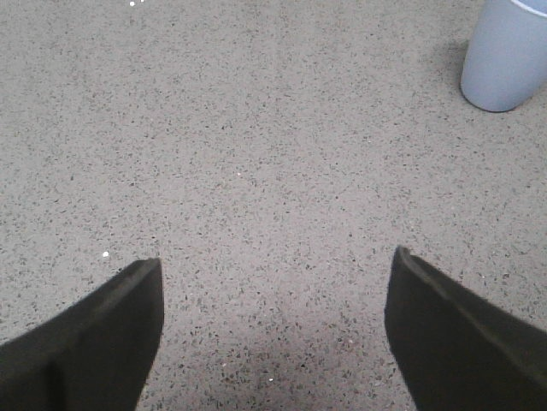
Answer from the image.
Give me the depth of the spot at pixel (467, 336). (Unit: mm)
78
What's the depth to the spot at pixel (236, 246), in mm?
304
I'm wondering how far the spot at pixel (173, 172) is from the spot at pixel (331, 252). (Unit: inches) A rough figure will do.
6
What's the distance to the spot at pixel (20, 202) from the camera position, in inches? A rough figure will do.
13
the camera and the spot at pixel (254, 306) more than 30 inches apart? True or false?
false
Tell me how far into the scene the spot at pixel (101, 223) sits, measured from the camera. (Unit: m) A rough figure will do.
0.31
